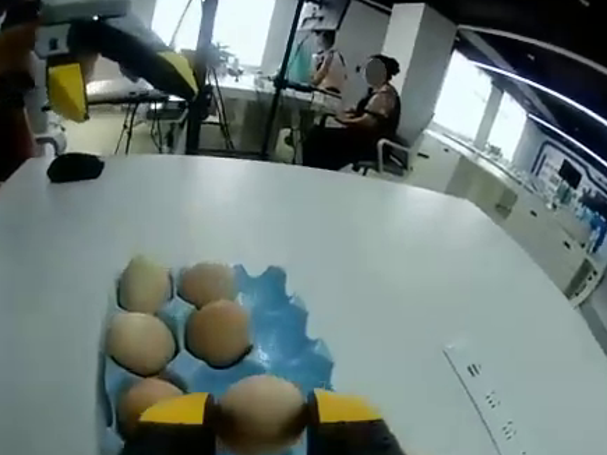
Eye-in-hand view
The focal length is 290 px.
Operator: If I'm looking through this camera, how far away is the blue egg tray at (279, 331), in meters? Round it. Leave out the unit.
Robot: 0.21
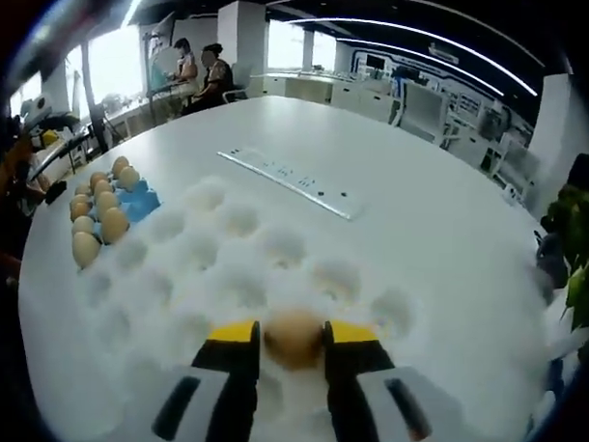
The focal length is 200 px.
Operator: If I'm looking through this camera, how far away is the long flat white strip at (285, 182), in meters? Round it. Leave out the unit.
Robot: 0.29
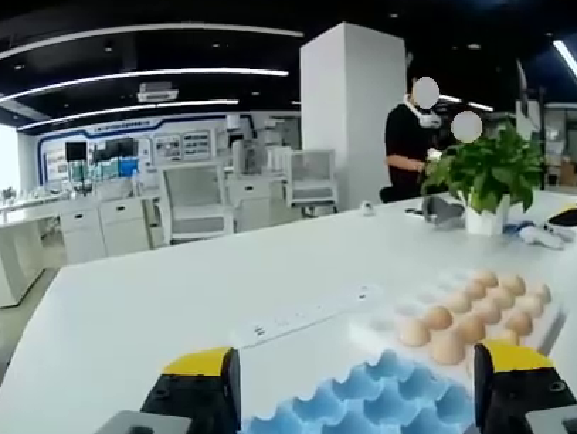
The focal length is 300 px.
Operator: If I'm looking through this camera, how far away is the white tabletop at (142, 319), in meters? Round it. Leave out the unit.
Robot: 0.49
